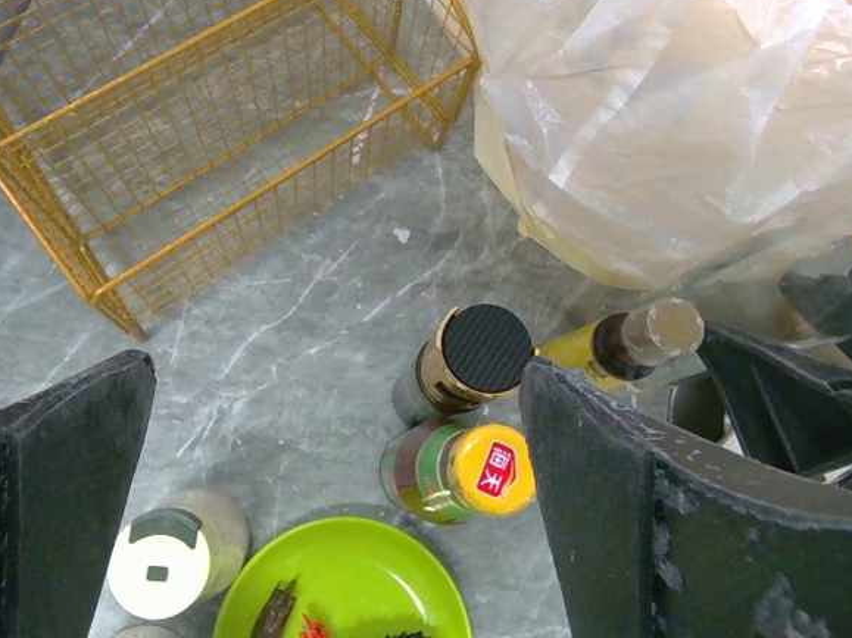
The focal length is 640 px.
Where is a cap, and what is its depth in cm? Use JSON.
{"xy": [492, 469], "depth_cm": 23.0}
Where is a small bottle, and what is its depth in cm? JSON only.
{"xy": [623, 344], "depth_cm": 32.0}
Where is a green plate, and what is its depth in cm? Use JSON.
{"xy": [375, 587], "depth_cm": 38.6}
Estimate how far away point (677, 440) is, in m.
0.094
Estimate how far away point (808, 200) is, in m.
0.277
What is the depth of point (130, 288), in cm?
43.5
